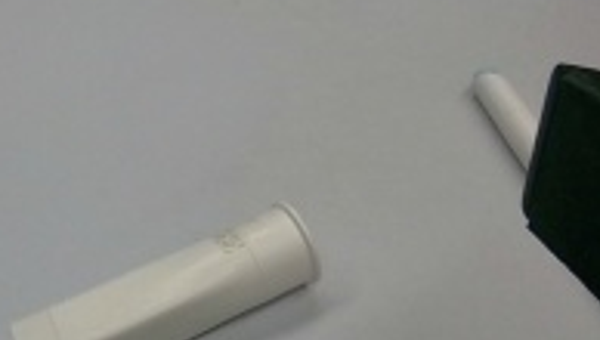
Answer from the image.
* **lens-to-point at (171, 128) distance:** 27 cm
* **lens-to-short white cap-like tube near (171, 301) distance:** 19 cm
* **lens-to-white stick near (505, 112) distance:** 27 cm
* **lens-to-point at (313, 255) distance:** 20 cm
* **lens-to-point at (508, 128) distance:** 26 cm
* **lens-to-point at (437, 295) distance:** 22 cm
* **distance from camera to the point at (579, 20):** 33 cm
